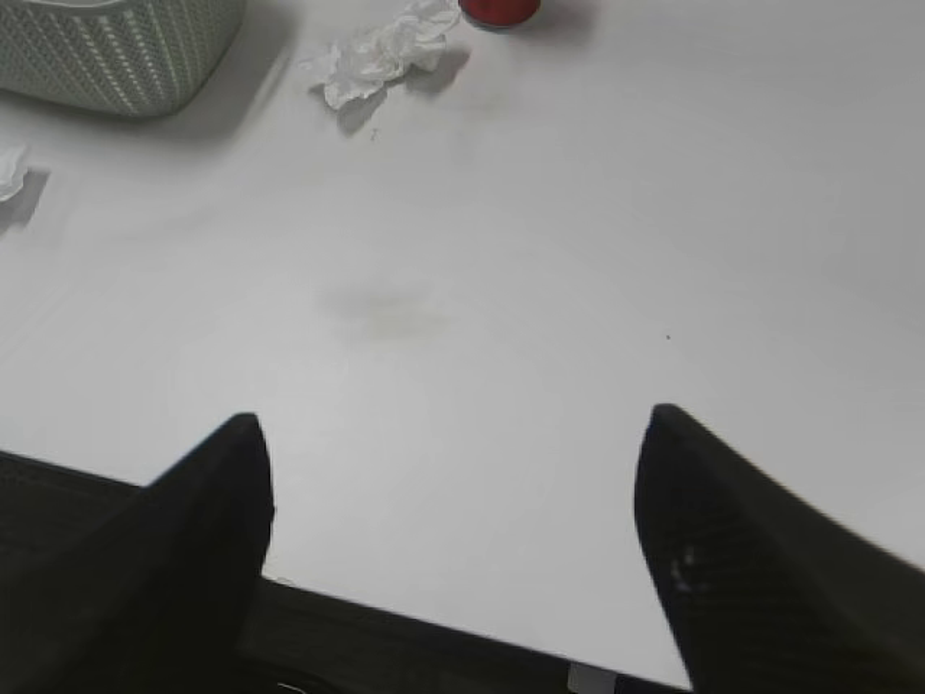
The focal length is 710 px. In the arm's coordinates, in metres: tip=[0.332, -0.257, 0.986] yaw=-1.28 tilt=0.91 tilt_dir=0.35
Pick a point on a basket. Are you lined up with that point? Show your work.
Basket: at (117, 49)
Going straight down, the gripper lands at: (487, 600)
Offset right in the image ≈ -0.171 m
Offset up in the image ≈ 0.247 m
Image right, in the arm's axes = (cos(yaw), sin(yaw)) = (cos(-1.28), sin(-1.28)) = (0.287, -0.958)
Image up, in the arm's axes = (-sin(yaw), cos(yaw)) = (0.958, 0.287)
Move = offset right · image right + offset up · image up = -0.171 · (0.287, -0.958) + 0.247 · (0.958, 0.287) = (0.188, 0.235) m
Target = tip + move = (0.332, -0.257) + (0.188, 0.235) = (0.520, -0.022) m
Distance to move = √(0.188² + 0.235²) = 0.301 m
Lined up (within 0.02 m)? 0.301 ≥ 0.02, so no
